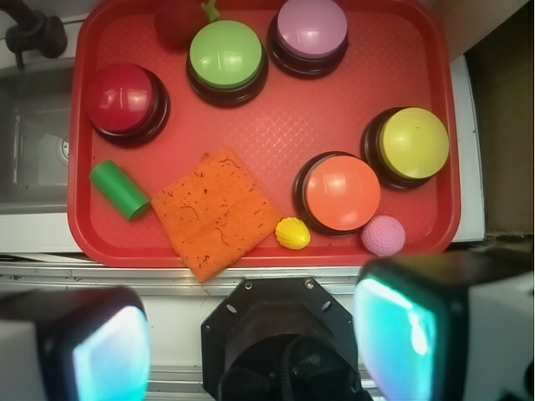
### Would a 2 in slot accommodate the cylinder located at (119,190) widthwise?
yep

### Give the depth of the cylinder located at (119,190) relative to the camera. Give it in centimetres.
It's about 26.1 cm away.

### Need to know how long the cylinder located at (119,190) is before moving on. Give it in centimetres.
around 6.4 cm

